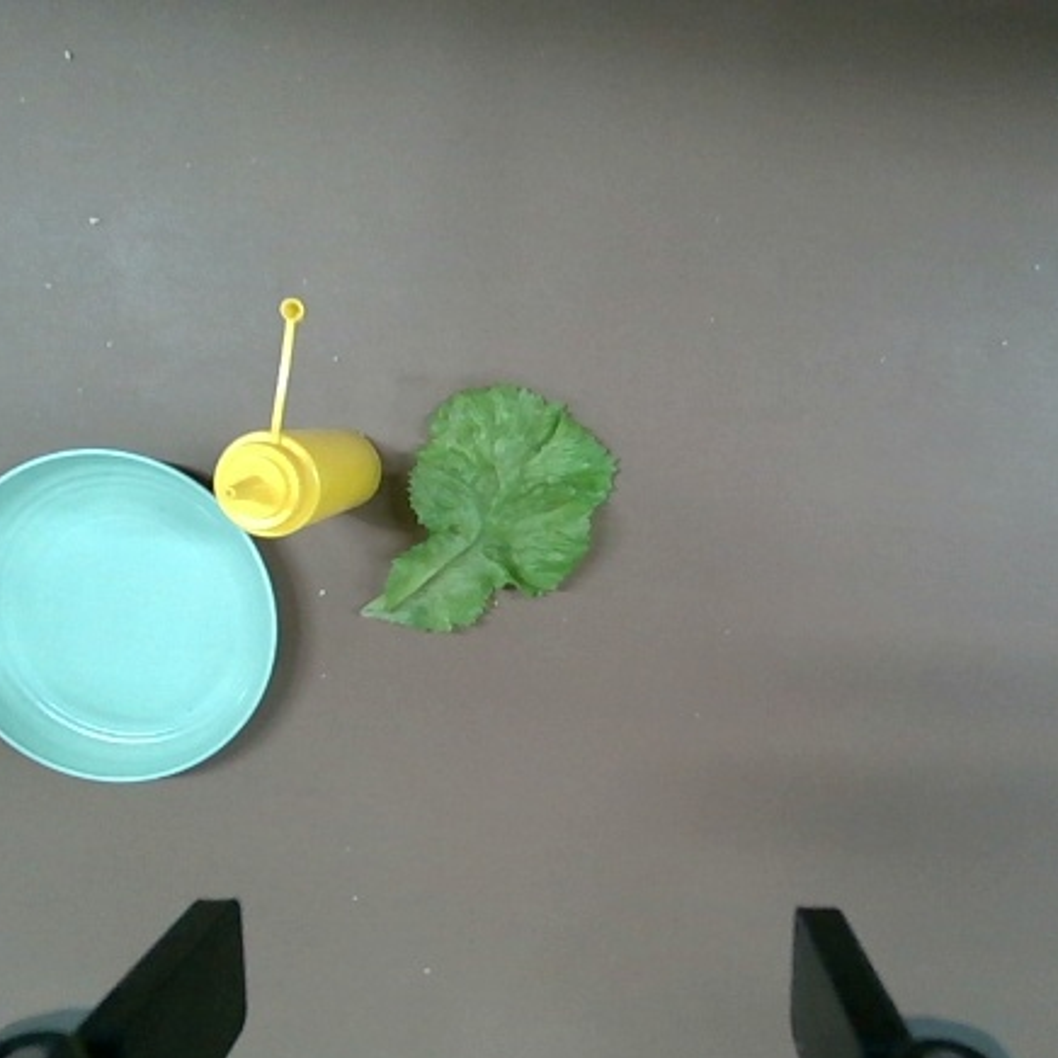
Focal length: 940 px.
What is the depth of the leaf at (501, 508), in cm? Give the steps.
Physical size: about 14.4 cm
Opposite edges: (460, 627), (541, 395)
Apparent size = sqrt((541 - 460)^2 + (627 - 395)^2) = 246 px
Distance from the camera = focal length * physical size / apparent size = 940 * 14.4 / 246 = 55.0 cm
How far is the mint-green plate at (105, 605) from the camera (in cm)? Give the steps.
Physical size: about 19.5 cm
Opposite edges: (106, 450), (106, 780)
Apparent size = 780 - 450 = 330 px
Distance from the camera = focal length * physical size / apparent size = 940 * 19.5 / 330 = 55.5 cm
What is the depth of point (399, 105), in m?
0.53
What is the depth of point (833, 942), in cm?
13.3
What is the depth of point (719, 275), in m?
0.54
